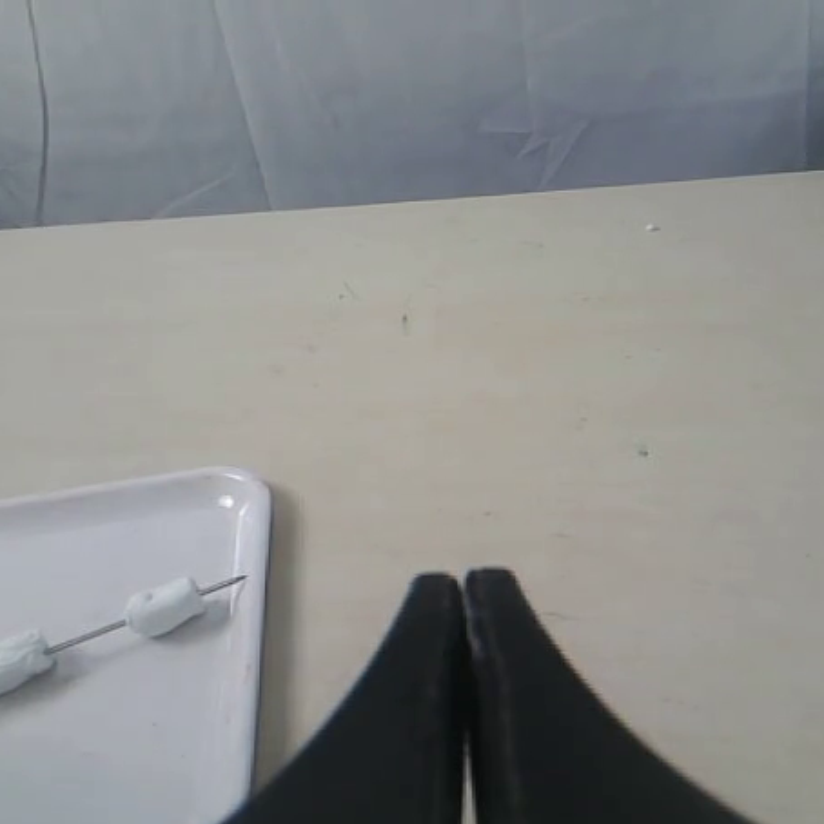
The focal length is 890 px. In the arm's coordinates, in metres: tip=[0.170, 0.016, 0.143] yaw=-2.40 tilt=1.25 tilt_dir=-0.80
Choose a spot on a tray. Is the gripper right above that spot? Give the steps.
Tray: at (247, 598)
Spot straight below the gripper: below the picture
Offset right in the picture: about -0.096 m
Offset up in the picture: about 0.162 m
Picture right, in the arm's axes = (cos(yaw), sin(yaw)) = (cos(-2.40), sin(-2.40)) = (-0.737, -0.675)
Picture up, in the arm's axes = (-sin(yaw), cos(yaw)) = (0.675, -0.737)
Move = offset right * picture right + offset up * picture up = -0.096 * (-0.737, -0.675) + 0.162 * (0.675, -0.737) = (0.180, -0.055) m
Target = tip + move = (0.170, 0.016) + (0.180, -0.055) = (0.350, -0.039) m
Distance to move = sqrt(0.180^2 + (-0.055)^2) = 0.188 m
Lined up (within 0.02 m)? 0.188 >= 0.02, so no
